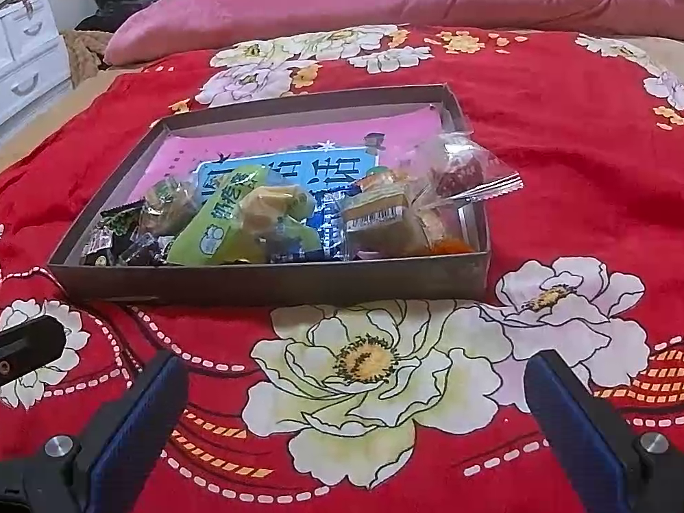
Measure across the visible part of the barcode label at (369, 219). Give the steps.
Physical size ~ 3.1 cm
Opposite edges: (346, 225), (403, 211)
Apparent size = sqrt((403 - 346)**2 + (225 - 211)**2) = 59 px
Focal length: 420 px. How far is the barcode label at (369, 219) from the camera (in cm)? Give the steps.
Depth = focal length * physical size / apparent size = 420 * 3.1 / 59 = 22.1 cm
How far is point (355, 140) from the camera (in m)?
0.370
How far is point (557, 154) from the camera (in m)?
0.293
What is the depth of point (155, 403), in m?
0.088
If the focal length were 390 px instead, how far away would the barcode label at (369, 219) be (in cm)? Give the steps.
Depth = focal length * physical size / apparent size = 390 * 3.1 / 59 = 20.5 cm
